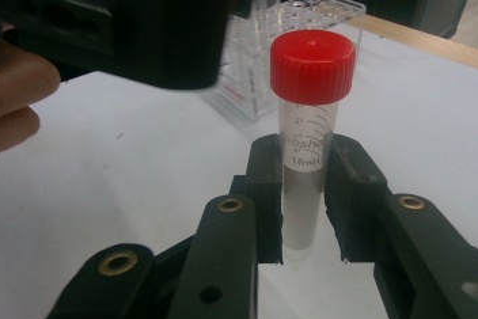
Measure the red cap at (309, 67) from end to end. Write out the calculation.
True size: about 1.7 cm
Edge pixels: (272, 67), (353, 67)
Apparent size = 353 - 272 = 81 px
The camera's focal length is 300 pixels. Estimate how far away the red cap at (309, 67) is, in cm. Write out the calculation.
Distance = focal length * true size / apparent size = 300 * 1.7 / 81 = 6.3 cm
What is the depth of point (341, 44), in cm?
6.3
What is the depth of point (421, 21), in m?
1.416
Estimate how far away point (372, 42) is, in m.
0.411
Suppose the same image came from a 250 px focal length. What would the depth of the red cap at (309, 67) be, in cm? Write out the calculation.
Distance = focal length * true size / apparent size = 250 * 1.7 / 81 = 5.2 cm
